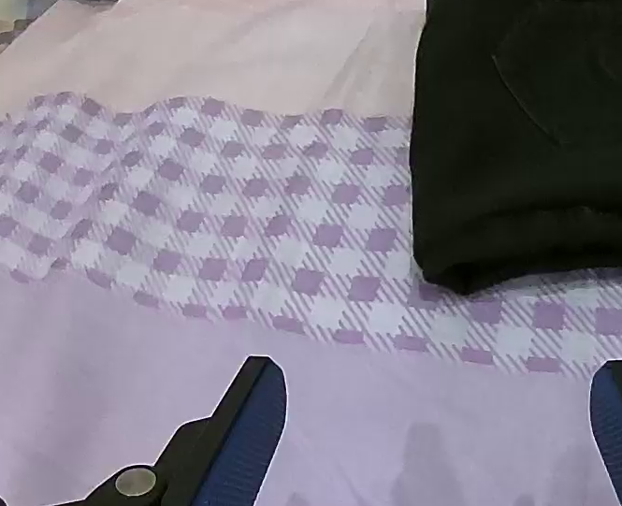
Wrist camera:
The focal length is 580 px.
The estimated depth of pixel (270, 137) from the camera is 0.315 m.
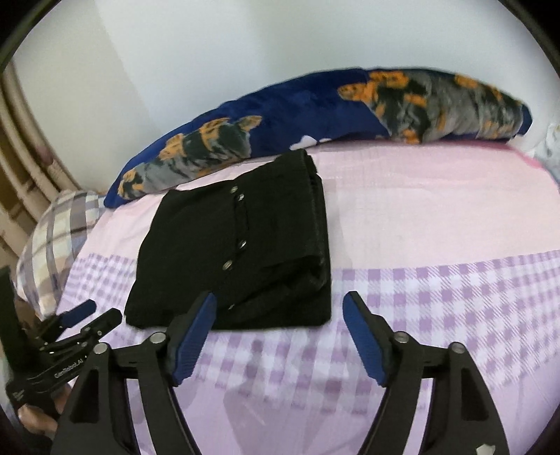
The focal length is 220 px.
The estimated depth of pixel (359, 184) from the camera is 0.275 m.
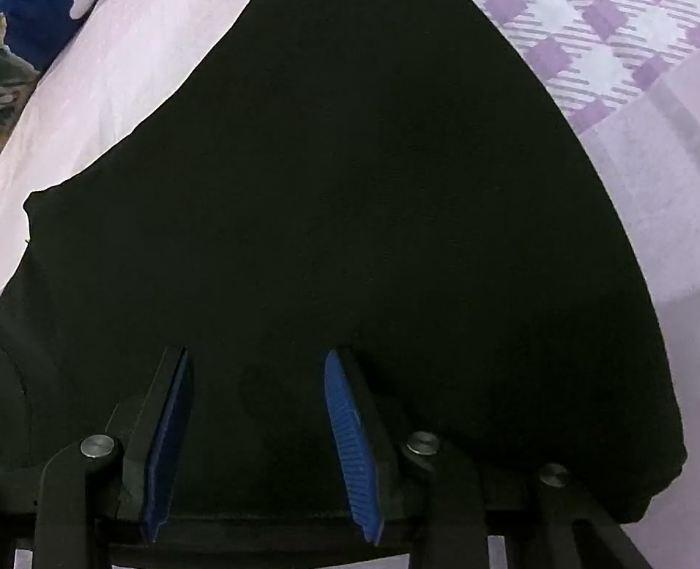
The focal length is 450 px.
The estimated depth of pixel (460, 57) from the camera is 0.116 m.
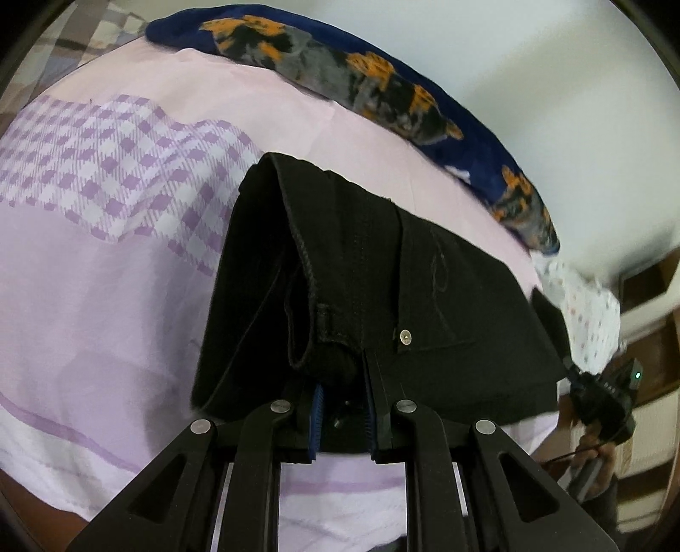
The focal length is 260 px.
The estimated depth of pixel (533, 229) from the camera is 0.561 m.
